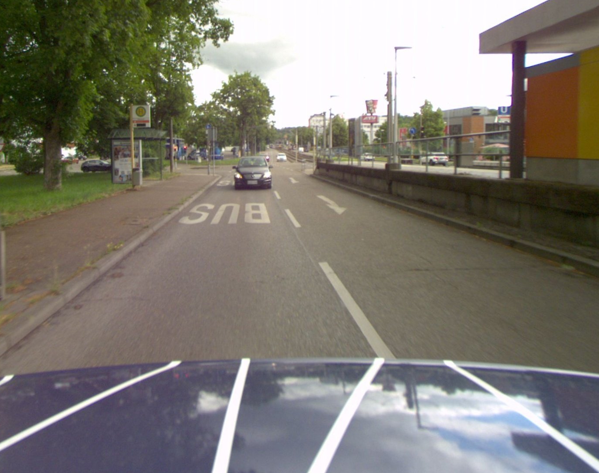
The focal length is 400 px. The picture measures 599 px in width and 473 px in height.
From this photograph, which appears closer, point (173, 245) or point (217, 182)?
point (173, 245)

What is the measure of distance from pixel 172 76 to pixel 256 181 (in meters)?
13.5

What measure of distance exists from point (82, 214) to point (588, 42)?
36.9 feet

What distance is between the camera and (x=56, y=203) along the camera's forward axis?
1012cm

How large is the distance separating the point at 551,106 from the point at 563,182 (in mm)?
1202

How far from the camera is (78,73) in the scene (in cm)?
1249

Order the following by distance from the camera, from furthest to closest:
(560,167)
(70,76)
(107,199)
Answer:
(107,199), (70,76), (560,167)

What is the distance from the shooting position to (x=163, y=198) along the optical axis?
14.1m

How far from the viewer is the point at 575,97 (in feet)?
20.1

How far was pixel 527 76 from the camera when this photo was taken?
6919 millimetres

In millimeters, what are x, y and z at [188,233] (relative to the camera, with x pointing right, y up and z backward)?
(-2567, 61, -8786)

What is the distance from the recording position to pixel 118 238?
294 inches

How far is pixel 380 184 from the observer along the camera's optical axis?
1446 cm

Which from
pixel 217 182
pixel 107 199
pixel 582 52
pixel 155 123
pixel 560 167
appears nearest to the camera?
pixel 560 167

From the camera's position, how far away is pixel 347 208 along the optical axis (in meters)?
12.8

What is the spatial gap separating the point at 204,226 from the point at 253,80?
54.4m

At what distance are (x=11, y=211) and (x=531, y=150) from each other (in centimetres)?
1135

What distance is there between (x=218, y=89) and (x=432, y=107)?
33.4m

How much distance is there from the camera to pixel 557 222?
21.6 ft

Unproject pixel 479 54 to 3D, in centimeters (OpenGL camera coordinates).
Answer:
(343, 352, -768)

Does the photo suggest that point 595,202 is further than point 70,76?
No

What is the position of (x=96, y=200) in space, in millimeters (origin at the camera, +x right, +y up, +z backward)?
(-6672, 1109, -12104)

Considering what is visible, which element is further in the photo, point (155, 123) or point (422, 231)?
point (155, 123)
